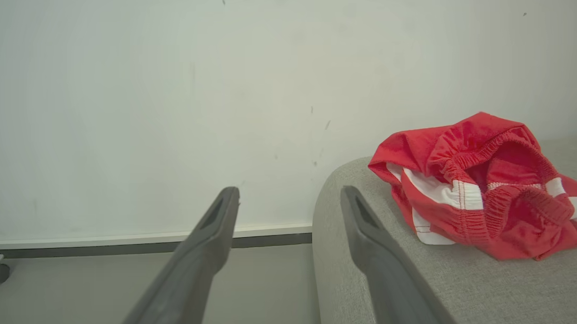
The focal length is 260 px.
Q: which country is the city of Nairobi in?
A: Nairobi is in Kenya.
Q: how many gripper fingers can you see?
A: two fingers
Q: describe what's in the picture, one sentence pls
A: A dark two-finger gripper is open in front of a pale wall, with a crumpled red and white garment lying on a rounded grey upholstered surface to the right.
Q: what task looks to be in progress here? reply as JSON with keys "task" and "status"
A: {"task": "probably picking up the red and white garment", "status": "not grasped yet"}
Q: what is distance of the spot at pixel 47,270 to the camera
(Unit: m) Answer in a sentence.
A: In this image, the depth of the spot at pixel 47,270 is roughly 0.690 metres.
